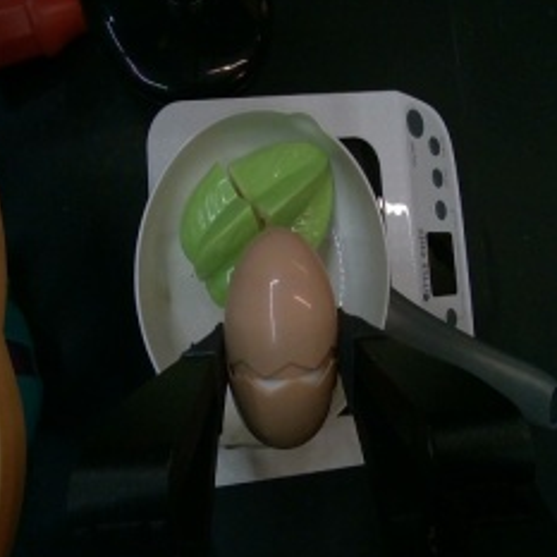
(1) Could you figure out which of the white kitchen scale at pixel 426,170 and the white pan at pixel 166,264 is farther away?
a: the white pan
b: the white kitchen scale
Solution: b: the white kitchen scale
(2) the surface at 158,328 vs the surface at 519,247, which is further away
a: the surface at 158,328
b: the surface at 519,247
Solution: b: the surface at 519,247
(3) Quick one: depth of the surface at 278,192?
a: 7 in
b: 24 in
c: 4 in
d: 13 in
Solution: a: 7 in
(4) Can you estimate how far the white pan at pixel 166,264 is from the white kitchen scale at pixel 426,170?
a: 3 in
b: 12 in
c: 6 in
d: 2 in
Solution: c: 6 in
(5) Identify whichever of the surface at 441,283 and the surface at 546,343 lies farther from the camera.
a: the surface at 441,283
b: the surface at 546,343
Solution: b: the surface at 546,343
